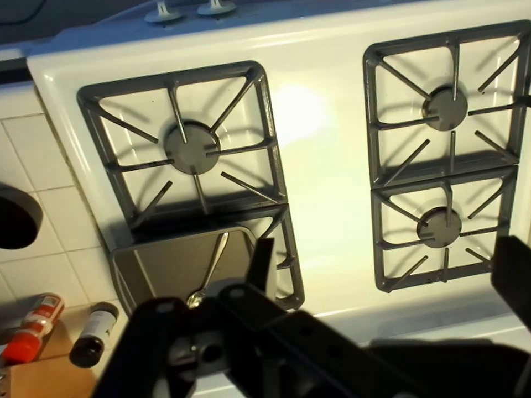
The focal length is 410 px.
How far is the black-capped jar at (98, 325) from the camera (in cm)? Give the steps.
Actual size ≈ 11.5 cm
Edges: (79, 367), (110, 303)
Apparent size = √((110 - 79)² + (367 - 303)²) = 71 px
Distance = focal length × actual size / apparent size = 410 × 11.5 / 71 = 66.4 cm
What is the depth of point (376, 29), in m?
0.574
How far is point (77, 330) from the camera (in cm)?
72.9
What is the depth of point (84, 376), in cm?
73.0
